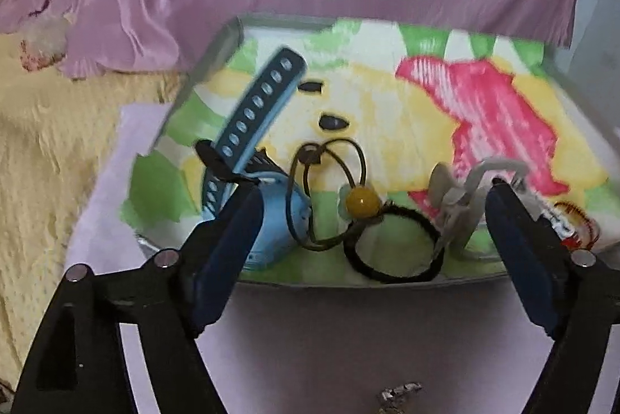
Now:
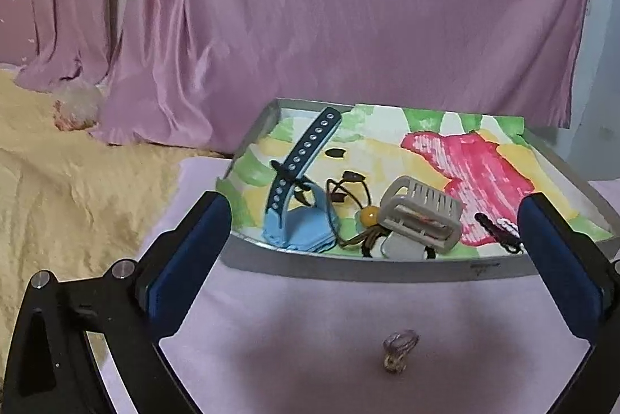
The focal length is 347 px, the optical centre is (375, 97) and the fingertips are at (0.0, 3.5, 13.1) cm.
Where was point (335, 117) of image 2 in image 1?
[295, 66]
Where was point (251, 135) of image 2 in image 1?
[199, 72]
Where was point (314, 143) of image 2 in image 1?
[269, 99]
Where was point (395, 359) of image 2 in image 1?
out of view
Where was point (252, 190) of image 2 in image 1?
[193, 160]
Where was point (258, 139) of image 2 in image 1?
[208, 76]
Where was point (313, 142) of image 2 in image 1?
[266, 98]
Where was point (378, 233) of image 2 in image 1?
[368, 222]
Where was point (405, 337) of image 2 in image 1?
[404, 391]
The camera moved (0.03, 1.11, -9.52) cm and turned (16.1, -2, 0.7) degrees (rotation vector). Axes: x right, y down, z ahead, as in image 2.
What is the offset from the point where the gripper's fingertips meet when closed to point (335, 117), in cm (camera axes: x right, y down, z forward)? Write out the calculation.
Same point in image 1: (295, 66)
Lens distortion: small
Without the rotation = (295, 66) rotated by (-16.1, 2, -0.7) degrees = (307, 165)
Shift in y = 165 − 117 = 48 px
Pixels from centre = 165 − 97 = 68 px
Depth = (focal length × move down − pixels from centre × move ahead) / shift = (347 × 1.11 − 68 × (-9.52)) / 48 = (385.17 − (-647.36)) / 48 = 1032.53 / 48 = 21.5 cm
Right of the camera = (x − centre x) × depth / focal length = (335 − 375) × 21.5 / 347 = -2.5 cm
Down from the camera = (y − centre y) × depth / focal length = (117 − 97) × 21.5 / 347 = 1.2 cm
From the fingertips = (right, down, depth) − fingertips = (-2.5, 1.2, 21.5) − (0.0, 3.5, 13.1) = (-2.5, -2.3, 8.4) cm
Between the fingers? no
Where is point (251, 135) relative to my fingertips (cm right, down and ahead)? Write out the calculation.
Same point in image 1: (199, 72)
Lens distortion: too large to triangulate
Depth by eye ≈ 32.8 cm
Right of the camera ≈ -12.3 cm
Down from the camera ≈ 3.8 cm
From the fingertips = (right, down, depth) − fingertips = (-12.3, 3.8, 32.8) − (0.0, 3.5, 13.1) = (-12.3, 0.3, 19.7) cm
Between the fingers? no
